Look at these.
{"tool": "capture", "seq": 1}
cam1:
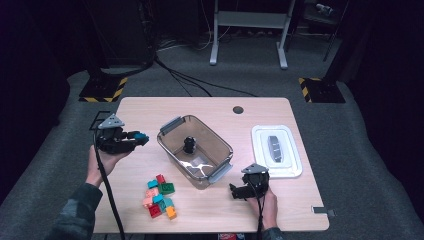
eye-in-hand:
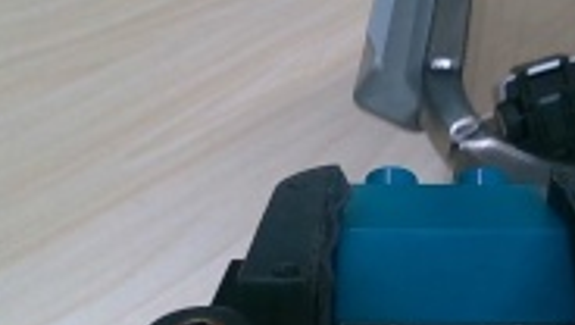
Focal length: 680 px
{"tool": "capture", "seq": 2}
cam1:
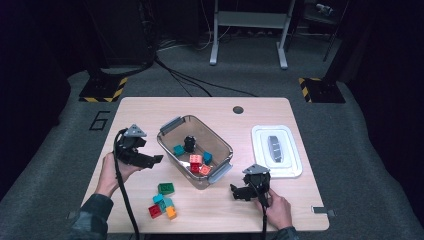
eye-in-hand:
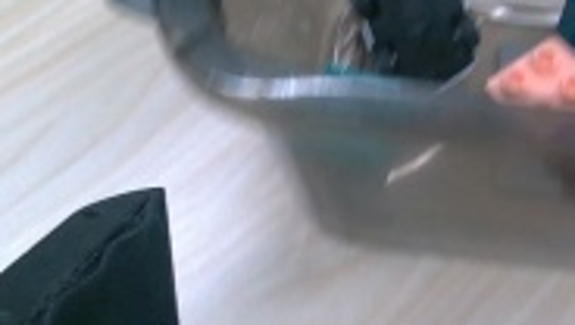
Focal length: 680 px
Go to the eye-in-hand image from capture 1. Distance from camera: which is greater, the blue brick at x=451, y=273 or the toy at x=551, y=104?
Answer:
toy
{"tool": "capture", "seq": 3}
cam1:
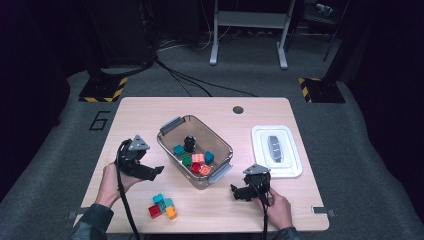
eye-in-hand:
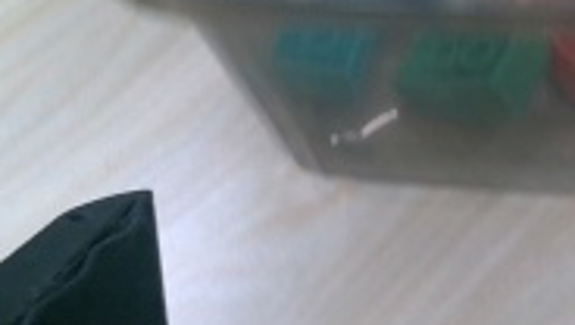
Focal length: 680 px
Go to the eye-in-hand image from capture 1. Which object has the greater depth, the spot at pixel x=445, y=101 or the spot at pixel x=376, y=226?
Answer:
spot at pixel x=445, y=101
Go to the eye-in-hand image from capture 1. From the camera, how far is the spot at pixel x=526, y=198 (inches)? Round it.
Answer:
4
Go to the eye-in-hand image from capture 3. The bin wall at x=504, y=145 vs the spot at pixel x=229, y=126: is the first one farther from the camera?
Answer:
Nope.
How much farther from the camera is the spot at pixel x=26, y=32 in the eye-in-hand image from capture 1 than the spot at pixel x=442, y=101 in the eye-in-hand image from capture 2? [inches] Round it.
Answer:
10
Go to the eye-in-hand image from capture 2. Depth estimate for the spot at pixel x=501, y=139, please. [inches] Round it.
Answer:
5
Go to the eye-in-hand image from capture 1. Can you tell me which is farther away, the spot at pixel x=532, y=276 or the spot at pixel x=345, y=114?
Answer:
spot at pixel x=345, y=114
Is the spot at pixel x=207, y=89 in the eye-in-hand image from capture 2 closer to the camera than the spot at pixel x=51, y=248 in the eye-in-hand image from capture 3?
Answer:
Nope.
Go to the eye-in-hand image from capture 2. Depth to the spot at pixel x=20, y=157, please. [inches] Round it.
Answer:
12
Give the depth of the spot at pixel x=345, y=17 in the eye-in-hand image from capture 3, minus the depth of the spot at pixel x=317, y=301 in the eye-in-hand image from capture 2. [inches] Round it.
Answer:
-5
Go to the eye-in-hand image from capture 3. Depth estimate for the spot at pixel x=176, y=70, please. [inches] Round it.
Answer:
11
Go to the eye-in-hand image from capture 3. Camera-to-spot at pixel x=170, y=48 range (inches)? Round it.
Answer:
12
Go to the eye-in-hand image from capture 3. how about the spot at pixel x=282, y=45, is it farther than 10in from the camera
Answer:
Nope.
